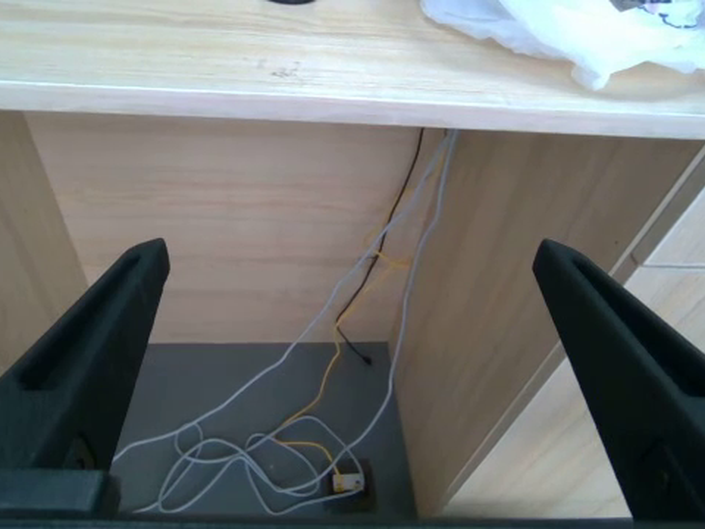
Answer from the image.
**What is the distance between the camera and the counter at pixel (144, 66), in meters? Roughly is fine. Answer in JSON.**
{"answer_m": 0.31}

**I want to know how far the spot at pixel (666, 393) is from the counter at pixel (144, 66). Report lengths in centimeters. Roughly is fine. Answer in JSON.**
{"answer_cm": 33}

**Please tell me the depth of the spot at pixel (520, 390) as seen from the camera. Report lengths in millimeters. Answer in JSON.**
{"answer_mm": 660}

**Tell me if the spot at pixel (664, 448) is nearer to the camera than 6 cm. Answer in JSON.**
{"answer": false}

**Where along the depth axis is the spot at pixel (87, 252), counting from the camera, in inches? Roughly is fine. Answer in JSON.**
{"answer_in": 39}

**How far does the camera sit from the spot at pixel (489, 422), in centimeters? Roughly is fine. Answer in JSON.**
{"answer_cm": 74}

